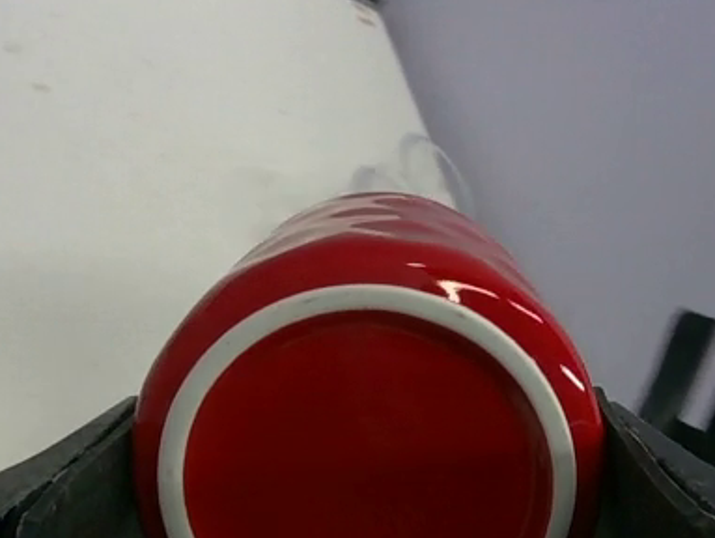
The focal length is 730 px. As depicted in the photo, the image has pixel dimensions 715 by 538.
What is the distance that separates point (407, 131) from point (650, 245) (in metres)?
0.312

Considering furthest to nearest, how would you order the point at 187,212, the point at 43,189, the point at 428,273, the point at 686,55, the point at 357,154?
the point at 686,55 → the point at 357,154 → the point at 187,212 → the point at 43,189 → the point at 428,273

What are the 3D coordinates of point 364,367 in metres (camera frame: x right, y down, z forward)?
(0.001, 0.015, 0.108)

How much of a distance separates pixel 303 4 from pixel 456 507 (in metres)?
0.721

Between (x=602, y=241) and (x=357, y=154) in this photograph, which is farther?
(x=602, y=241)

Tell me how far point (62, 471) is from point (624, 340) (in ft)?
2.747

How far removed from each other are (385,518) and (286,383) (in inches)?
1.05

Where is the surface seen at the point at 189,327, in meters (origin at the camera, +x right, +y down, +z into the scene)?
(-0.025, 0.009, 0.110)

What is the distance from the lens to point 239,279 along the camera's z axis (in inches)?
4.31

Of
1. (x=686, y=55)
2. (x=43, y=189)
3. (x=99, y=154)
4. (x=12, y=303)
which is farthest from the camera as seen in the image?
(x=686, y=55)

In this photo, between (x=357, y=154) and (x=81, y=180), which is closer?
(x=81, y=180)

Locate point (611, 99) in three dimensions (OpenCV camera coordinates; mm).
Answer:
(302, -200, 854)

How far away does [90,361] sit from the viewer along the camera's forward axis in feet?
1.353

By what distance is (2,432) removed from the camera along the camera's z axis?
0.360m

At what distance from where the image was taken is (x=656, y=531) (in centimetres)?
7.5

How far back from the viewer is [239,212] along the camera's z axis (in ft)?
1.829

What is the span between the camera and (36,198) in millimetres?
429

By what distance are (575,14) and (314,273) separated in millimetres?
875

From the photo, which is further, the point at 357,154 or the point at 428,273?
the point at 357,154

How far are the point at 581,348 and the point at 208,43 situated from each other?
555 mm

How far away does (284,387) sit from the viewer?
109mm

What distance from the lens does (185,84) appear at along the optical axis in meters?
0.568

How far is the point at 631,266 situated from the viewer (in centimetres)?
84.3
